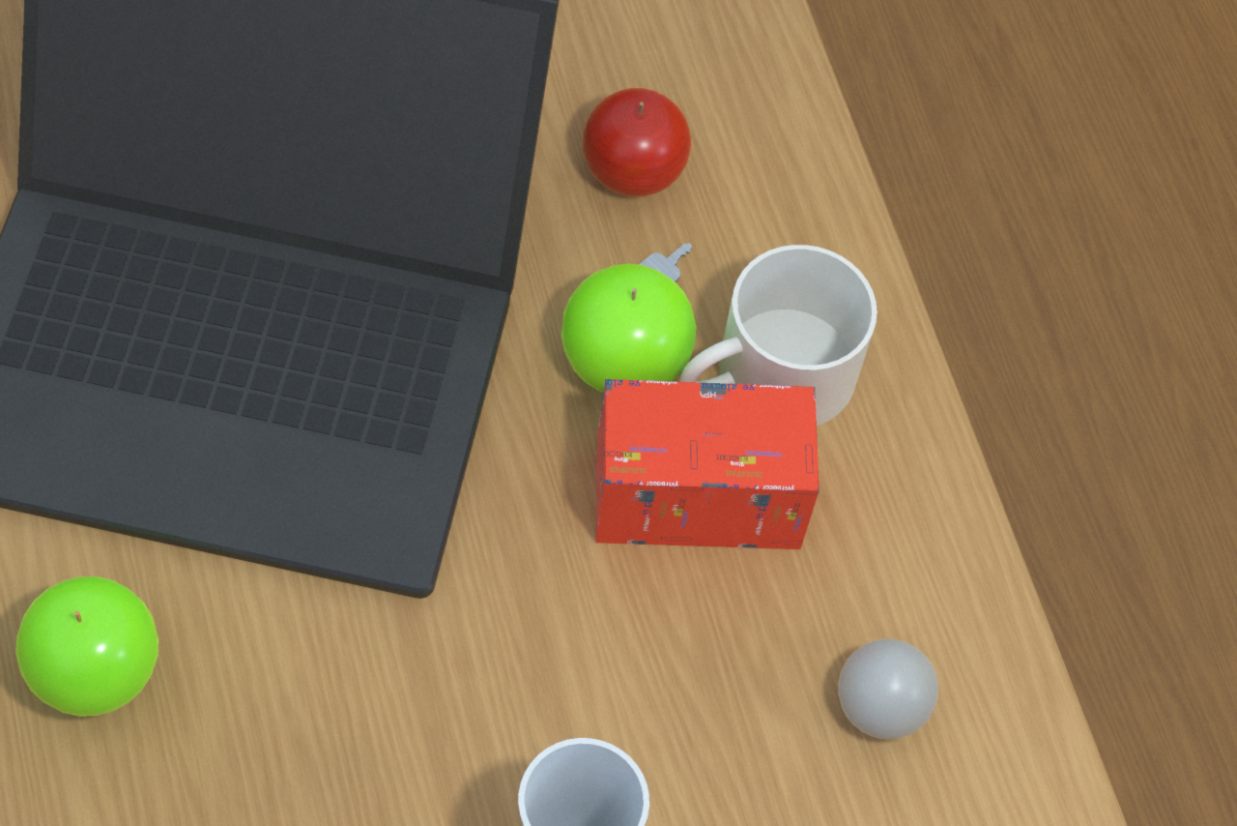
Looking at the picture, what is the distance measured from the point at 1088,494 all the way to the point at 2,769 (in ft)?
4.706

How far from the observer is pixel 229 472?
1.435m

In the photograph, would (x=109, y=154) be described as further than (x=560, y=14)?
No

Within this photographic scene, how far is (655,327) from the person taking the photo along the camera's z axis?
4.705 feet

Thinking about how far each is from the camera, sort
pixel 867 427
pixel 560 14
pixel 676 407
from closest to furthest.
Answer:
pixel 676 407, pixel 867 427, pixel 560 14

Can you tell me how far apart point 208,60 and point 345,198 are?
0.117 metres

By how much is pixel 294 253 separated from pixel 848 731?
0.451 m

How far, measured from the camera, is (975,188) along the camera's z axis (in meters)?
2.689

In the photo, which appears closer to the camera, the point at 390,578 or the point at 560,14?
the point at 390,578

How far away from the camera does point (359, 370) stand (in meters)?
1.472

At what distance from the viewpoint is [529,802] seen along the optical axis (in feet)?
4.176

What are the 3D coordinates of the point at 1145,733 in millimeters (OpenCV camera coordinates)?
(519, 316, 2394)

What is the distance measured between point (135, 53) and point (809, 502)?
1.592 ft

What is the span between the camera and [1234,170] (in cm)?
272.5

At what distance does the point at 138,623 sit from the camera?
1335 mm

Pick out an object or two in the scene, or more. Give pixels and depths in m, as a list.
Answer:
- box (705, 464): 1.382 m
- laptop (264, 270): 1.501 m

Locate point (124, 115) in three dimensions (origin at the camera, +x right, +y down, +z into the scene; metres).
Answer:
(-0.302, -0.181, 1.482)

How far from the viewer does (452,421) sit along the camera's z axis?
1.461m
